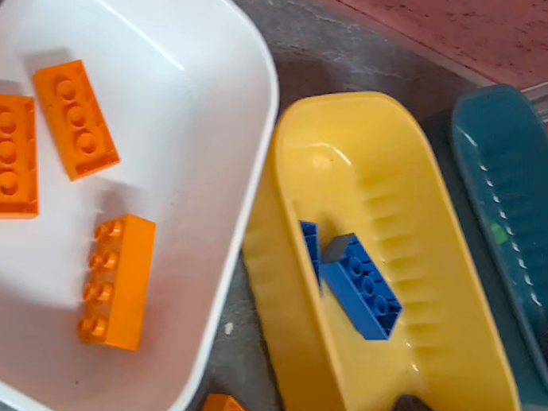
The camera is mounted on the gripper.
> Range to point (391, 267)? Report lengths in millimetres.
Roughly 473 millimeters
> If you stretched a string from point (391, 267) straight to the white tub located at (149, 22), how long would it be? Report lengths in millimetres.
Roughly 262 millimeters
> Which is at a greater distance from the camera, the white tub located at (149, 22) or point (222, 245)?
The white tub located at (149, 22)
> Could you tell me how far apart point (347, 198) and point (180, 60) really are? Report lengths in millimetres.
Roughly 179 millimeters
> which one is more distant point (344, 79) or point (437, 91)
Point (437, 91)
